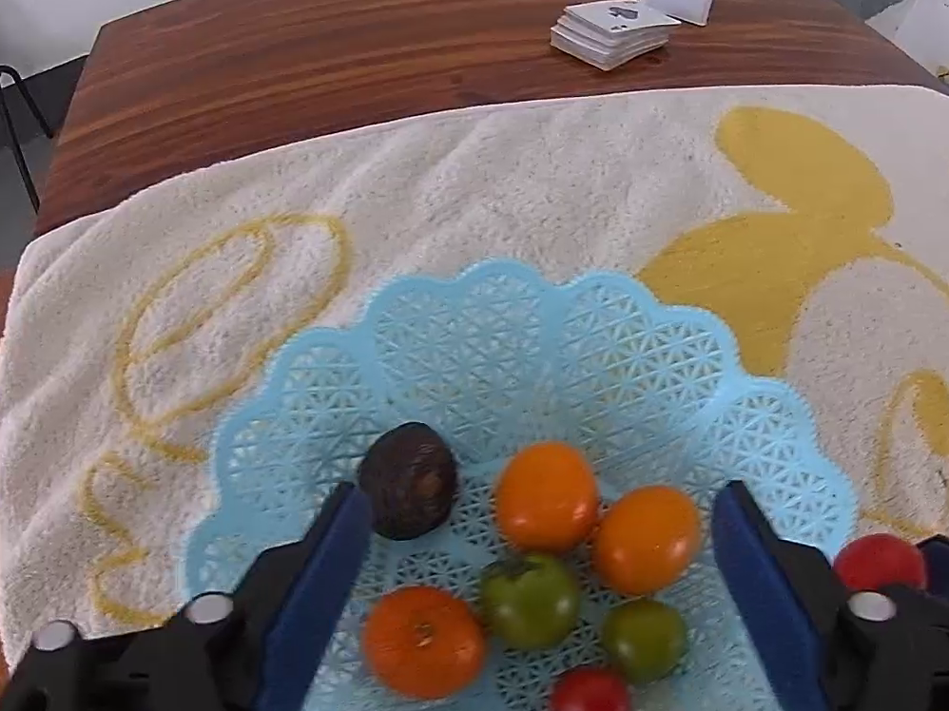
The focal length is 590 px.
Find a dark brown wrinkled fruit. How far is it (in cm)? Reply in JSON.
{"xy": [407, 471], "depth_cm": 19.0}
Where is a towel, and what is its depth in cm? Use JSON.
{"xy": [856, 231], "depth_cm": 35.3}
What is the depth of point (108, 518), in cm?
18.7
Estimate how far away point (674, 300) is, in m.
0.292
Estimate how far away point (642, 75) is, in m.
0.437
